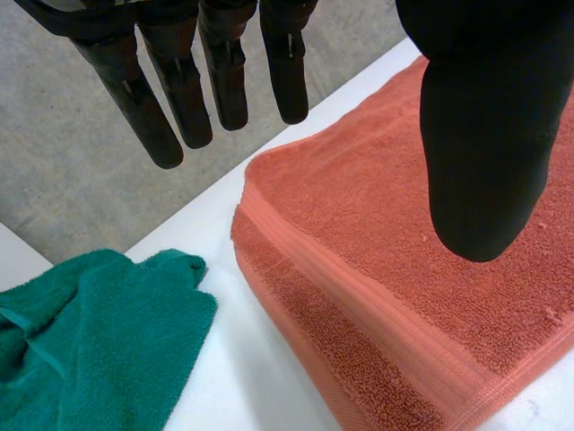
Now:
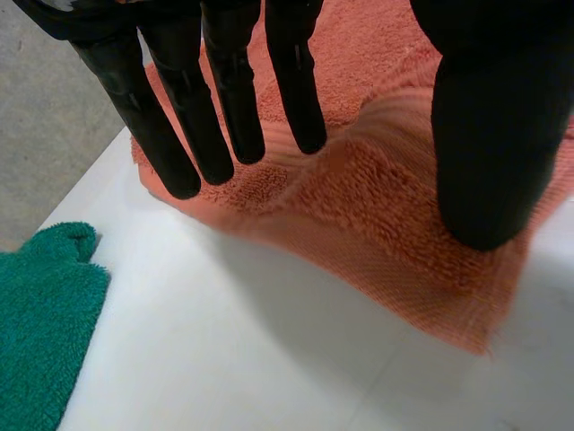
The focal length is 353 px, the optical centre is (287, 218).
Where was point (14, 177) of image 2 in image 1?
[136, 197]
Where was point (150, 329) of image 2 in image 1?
[251, 354]
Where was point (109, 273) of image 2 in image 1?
[218, 303]
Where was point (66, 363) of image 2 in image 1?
[186, 362]
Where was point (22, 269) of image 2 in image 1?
[158, 284]
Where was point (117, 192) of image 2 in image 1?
[222, 235]
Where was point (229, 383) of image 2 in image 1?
[310, 407]
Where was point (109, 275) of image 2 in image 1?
[218, 305]
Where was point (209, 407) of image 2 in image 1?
[294, 419]
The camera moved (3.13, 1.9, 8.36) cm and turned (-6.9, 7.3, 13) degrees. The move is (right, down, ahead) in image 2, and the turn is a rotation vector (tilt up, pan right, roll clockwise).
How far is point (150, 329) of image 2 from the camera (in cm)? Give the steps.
In image 1: (251, 354)
Lens distortion: small
With the camera's turn undone = (251, 354) rotated by (6.9, -7.3, -13) degrees = (234, 319)
Shift in x = 234 - 150 = 84 px
Pixels from centre = 234 - 287 = -53 px
Depth = (focal length * move right - pixels from centre * move ahead) / shift = (353 * 3.13 - (-53) * 8.36) / 84 = (1104.89 - (-443.08)) / 84 = 1547.97 / 84 = 18.4 cm
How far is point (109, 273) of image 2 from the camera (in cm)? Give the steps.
In image 1: (218, 303)
Lens distortion: small
With the camera's turn undone = (218, 303) rotated by (6.9, -7.3, -13) degrees = (189, 280)
Shift in x = 189 - 109 = 80 px
Pixels from centre = 189 - 287 = -98 px
Depth = (focal length * move right - pixels from centre * move ahead) / shift = (353 * 3.13 - (-98) * 8.36) / 80 = (1104.89 - (-819.28)) / 80 = 1924.17 / 80 = 24.1 cm
